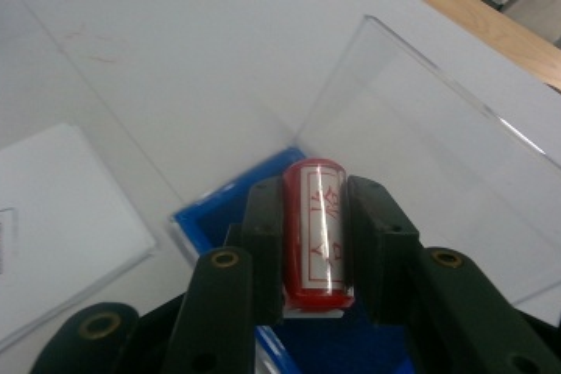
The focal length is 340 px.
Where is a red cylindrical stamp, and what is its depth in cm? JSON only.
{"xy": [318, 292], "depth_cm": 8.9}
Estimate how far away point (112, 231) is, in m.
0.18
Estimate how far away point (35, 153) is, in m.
0.20
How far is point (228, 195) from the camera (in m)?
0.18
